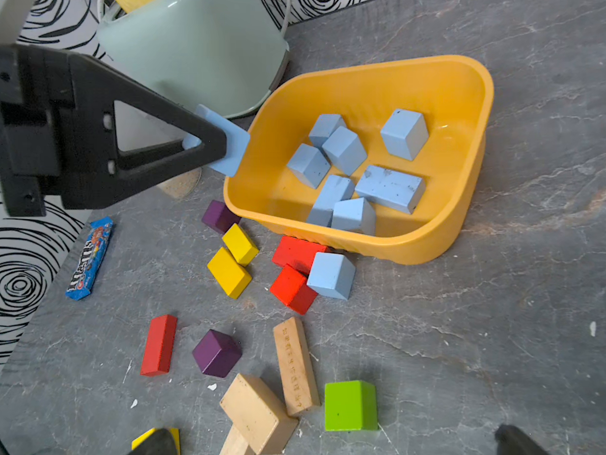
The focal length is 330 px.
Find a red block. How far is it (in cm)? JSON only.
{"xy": [156, 363], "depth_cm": 36.1}
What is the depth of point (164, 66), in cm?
43.7
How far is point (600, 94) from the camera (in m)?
0.27
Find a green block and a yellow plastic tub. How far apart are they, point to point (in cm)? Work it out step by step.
Green block: at (349, 398), depth ~ 23.3 cm
Yellow plastic tub: at (441, 87), depth ~ 28.5 cm
Offset in the image plane ~ 24.3 cm
Depth offset = 28.5 - 23.3 = 5.2 cm
Distance = sqrt(offset in the image plane**2 + depth offset**2) = sqrt(24.3**2 + 5.2**2) = 24.9 cm
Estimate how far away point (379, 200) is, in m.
0.31
